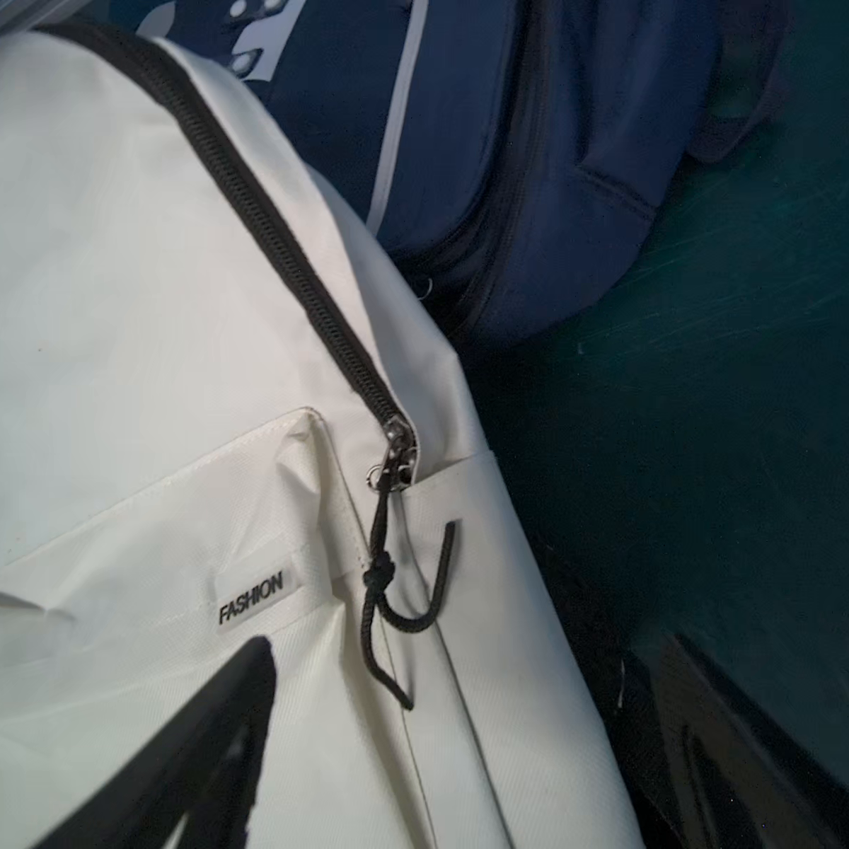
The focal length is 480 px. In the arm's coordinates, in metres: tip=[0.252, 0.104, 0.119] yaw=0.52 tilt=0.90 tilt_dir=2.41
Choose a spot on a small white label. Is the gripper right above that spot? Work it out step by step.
Small white label: pixel (252, 596)
Spot straight below the gripper: (535, 654)
Offset right in the picture ≈ -0.103 m
Offset up in the picture ≈ 0.017 m
Picture right, in the arm's axes = (cos(yaw), sin(yaw)) = (cos(0.52), sin(0.52)) = (0.868, 0.497)
Picture up, in the arm's axes = (-sin(yaw), cos(yaw)) = (-0.497, 0.868)
Move = offset right · picture right + offset up · picture up = -0.103 · (0.868, 0.497) + 0.017 · (-0.497, 0.868) = (-0.098, -0.036) m
Target = tip + move = (0.252, 0.104) + (-0.098, -0.036) = (0.154, 0.068) m
Distance to move = √((-0.098)² + (-0.036)²) = 0.104 m
Lined up (within 0.02 m)? 0.104 ≥ 0.02, so no
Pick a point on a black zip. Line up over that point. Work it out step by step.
Black zip: pixel (285, 243)
Spot straight below the gripper: (535, 654)
Offset right in the picture ≈ -0.055 m
Offset up in the picture ≈ 0.112 m
Picture right, in the arm's axes = (cos(yaw), sin(yaw)) = (cos(0.52), sin(0.52)) = (0.868, 0.497)
Picture up, in the arm's axes = (-sin(yaw), cos(yaw)) = (-0.497, 0.868)
Move = offset right · picture right + offset up · picture up = -0.055 · (0.868, 0.497) + 0.112 · (-0.497, 0.868) = (-0.103, 0.070) m
Target = tip + move = (0.252, 0.104) + (-0.103, 0.070) = (0.149, 0.174) m
Distance to move = √((-0.103)² + 0.070²) = 0.125 m
Already lined up (within 0.02 m)? 0.125 ≥ 0.02, so no
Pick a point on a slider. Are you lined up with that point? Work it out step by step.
Slider: pixel (397, 448)
Spot straight below the gripper: (535, 654)
Offset right in the picture ≈ -0.038 m
Offset up in the picture ≈ 0.061 m
Picture right, in the arm's axes = (cos(yaw), sin(yaw)) = (cos(0.52), sin(0.52)) = (0.868, 0.497)
Picture up, in the arm's axes = (-sin(yaw), cos(yaw)) = (-0.497, 0.868)
Move = offset right · picture right + offset up · picture up = -0.038 · (0.868, 0.497) + 0.061 · (-0.497, 0.868) = (-0.063, 0.034) m
Target = tip + move = (0.252, 0.104) + (-0.063, 0.034) = (0.189, 0.138) m
Distance to move = √((-0.063)² + 0.034²) = 0.072 m
Lined up (within 0.02 m)? 0.072 ≥ 0.02, so no
